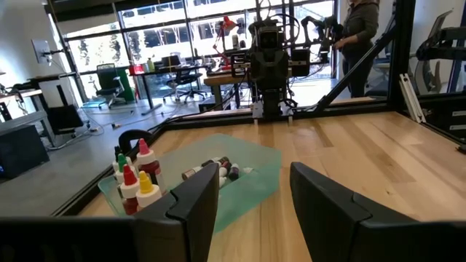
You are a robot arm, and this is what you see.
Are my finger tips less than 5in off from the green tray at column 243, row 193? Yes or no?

no

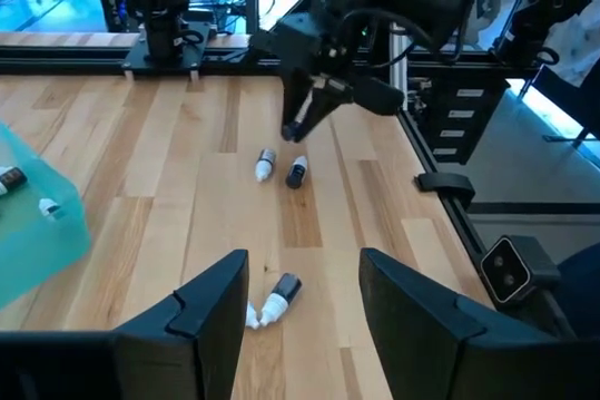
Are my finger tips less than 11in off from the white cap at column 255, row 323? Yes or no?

yes

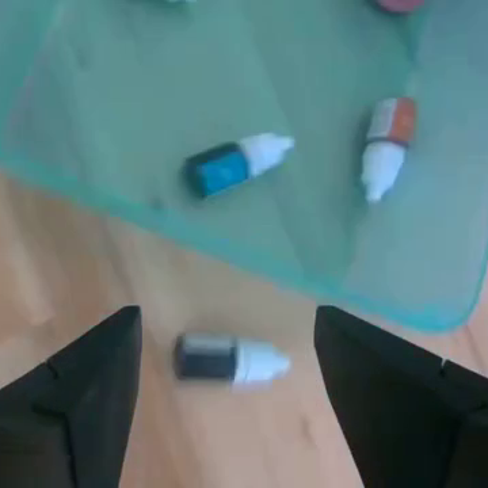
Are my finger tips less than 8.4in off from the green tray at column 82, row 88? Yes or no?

yes

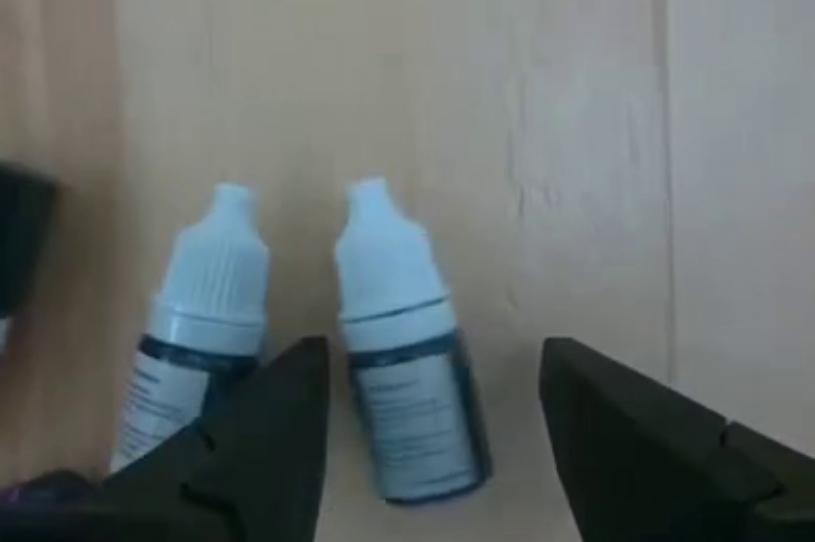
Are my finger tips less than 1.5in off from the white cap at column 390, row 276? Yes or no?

yes

